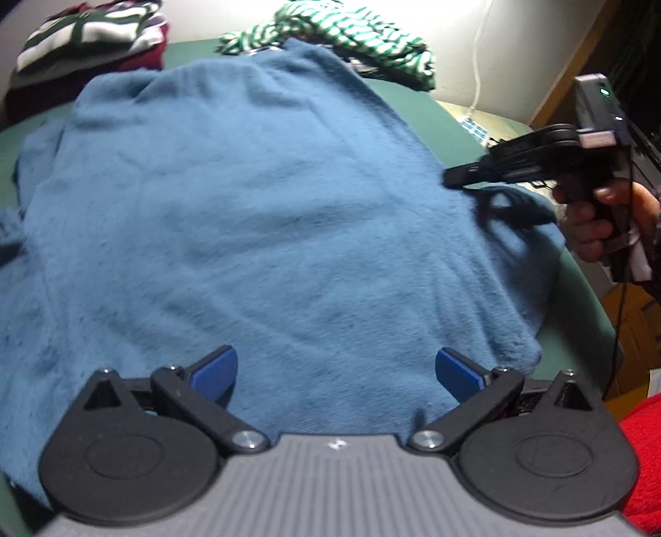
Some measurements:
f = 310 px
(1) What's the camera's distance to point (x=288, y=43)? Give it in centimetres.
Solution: 37.5 centimetres.
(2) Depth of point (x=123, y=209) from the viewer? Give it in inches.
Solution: 7.2 inches.
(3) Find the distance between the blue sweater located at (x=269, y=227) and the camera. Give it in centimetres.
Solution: 20.7 centimetres.
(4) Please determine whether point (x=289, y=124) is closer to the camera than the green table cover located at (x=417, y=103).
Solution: Yes.
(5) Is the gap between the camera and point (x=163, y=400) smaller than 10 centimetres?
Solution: Yes.
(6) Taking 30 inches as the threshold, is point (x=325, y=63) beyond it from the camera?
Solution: No.
